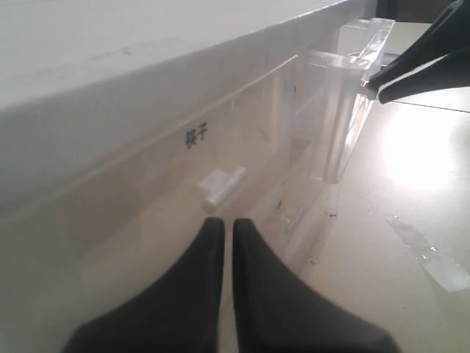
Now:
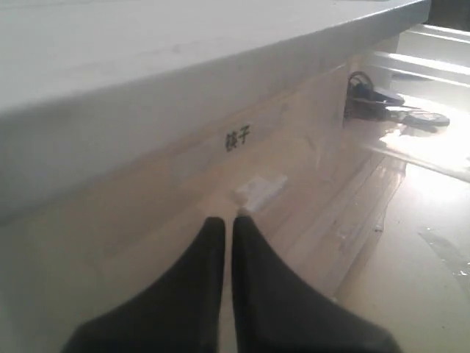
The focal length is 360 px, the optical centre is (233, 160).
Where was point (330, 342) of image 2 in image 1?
on the gripper
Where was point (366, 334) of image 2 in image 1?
on the gripper
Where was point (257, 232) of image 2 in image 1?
on the gripper
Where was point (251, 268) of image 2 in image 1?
on the gripper
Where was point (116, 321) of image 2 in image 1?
on the gripper
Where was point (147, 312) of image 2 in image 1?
on the gripper
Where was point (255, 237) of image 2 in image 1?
on the gripper
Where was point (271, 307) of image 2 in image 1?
on the gripper
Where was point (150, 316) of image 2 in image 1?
on the gripper
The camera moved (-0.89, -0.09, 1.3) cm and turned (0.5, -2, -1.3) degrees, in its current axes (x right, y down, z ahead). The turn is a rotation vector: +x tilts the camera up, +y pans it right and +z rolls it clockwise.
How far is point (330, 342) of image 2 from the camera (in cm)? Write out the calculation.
In image 1: it moves with the camera, so can't triangulate
Estimated depth ≈ 4.9 cm
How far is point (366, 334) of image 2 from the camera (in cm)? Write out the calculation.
In image 1: it moves with the camera, so can't triangulate
Estimated depth ≈ 5.2 cm
